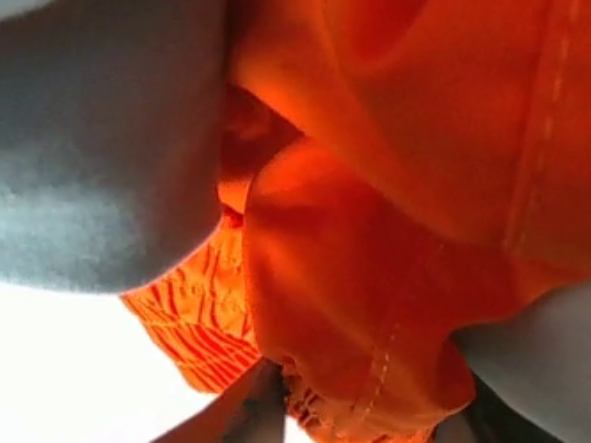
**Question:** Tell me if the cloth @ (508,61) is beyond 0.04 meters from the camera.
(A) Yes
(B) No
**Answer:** A

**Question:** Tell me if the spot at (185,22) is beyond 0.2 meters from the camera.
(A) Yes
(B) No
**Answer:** B

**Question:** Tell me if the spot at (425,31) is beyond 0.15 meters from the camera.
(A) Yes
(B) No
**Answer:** B

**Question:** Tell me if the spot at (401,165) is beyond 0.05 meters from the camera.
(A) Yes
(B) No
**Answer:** A

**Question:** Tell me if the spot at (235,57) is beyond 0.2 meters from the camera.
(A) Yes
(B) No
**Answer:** B

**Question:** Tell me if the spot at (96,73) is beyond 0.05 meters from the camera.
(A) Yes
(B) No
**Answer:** A

